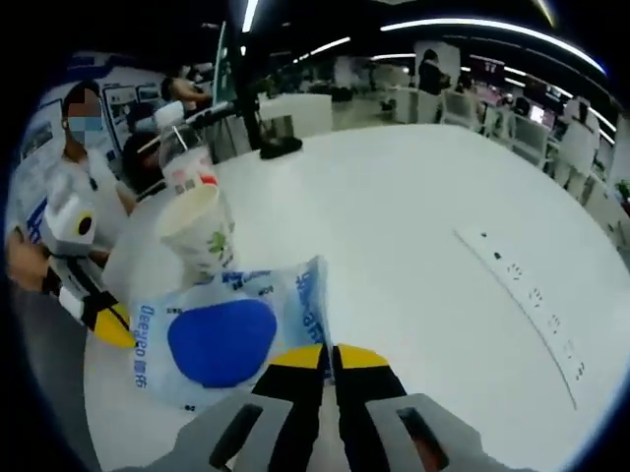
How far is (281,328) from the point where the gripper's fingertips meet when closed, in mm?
49

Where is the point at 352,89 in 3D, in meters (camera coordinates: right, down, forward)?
(0.637, -3.576, 3.764)

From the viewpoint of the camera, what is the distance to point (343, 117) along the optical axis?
3.657 meters

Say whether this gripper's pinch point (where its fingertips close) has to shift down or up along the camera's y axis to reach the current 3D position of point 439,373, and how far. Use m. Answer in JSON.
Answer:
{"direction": "down", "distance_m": 0.040}

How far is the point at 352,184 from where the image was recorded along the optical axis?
0.303m

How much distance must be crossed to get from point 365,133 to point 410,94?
343.1cm

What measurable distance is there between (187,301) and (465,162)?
0.541 meters

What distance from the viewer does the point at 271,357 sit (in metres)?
0.129

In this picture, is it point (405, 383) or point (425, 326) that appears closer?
point (405, 383)

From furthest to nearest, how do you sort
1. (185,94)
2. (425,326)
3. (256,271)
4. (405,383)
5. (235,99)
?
(185,94)
(235,99)
(256,271)
(425,326)
(405,383)

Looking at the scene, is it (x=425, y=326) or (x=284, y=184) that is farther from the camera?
(x=284, y=184)

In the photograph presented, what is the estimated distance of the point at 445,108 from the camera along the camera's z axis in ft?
5.763

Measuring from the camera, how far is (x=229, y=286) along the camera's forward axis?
17.8 cm

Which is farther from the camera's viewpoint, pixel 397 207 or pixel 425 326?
pixel 397 207

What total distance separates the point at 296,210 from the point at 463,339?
9.35 inches

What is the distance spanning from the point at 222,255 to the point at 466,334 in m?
0.232

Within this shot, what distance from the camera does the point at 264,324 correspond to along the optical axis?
148 millimetres

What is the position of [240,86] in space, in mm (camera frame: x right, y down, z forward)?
(-258, -490, 459)

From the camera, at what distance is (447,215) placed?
23.6 centimetres

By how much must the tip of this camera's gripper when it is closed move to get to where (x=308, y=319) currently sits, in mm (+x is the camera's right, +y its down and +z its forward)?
(-23, -1, 19)

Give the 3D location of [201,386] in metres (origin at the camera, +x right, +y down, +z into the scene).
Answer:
(-0.096, 0.109, 0.112)

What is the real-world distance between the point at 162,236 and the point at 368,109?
5.260 m

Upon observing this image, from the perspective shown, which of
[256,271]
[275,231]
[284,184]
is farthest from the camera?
[284,184]

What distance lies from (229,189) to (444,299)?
363 mm

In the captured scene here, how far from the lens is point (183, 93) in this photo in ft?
4.495

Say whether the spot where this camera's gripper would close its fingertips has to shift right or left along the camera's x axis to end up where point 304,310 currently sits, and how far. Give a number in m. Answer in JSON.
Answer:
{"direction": "left", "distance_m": 0.027}

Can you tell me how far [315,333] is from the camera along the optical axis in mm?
139
